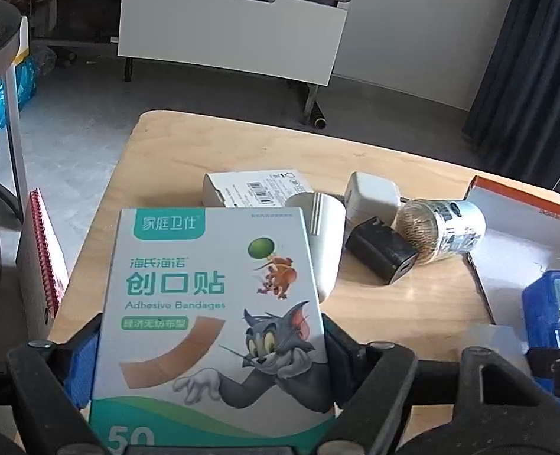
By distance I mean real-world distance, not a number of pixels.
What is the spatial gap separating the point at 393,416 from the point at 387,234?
245mm

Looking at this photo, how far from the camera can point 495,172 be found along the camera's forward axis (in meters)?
1.369

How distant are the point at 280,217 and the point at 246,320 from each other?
0.040 meters

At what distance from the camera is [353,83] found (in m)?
1.577

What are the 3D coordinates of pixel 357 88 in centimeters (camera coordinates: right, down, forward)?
(30.6, -52.3, 160.8)

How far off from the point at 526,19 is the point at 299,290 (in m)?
1.569

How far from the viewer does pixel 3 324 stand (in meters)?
0.565

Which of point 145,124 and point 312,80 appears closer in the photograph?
point 145,124

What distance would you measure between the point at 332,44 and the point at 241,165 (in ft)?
2.747

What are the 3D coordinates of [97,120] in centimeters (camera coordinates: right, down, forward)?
(-48.4, -29.0, 108.6)

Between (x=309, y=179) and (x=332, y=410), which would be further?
(x=309, y=179)

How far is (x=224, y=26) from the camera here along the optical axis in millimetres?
1016

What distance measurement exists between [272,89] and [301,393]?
145.2 cm

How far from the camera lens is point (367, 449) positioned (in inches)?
2.49

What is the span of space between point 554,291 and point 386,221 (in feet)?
0.455

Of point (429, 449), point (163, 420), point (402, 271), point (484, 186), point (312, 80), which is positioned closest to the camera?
point (429, 449)

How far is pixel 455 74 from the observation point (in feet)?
5.113

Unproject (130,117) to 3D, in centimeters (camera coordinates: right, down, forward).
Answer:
(-40.3, -30.2, 113.3)

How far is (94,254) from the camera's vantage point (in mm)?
256

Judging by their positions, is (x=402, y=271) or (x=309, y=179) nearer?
(x=402, y=271)

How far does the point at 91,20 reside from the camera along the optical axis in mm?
1226

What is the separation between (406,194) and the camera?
0.406 m

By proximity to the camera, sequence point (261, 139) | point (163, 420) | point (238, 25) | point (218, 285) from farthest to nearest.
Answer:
point (238, 25) > point (261, 139) > point (218, 285) > point (163, 420)
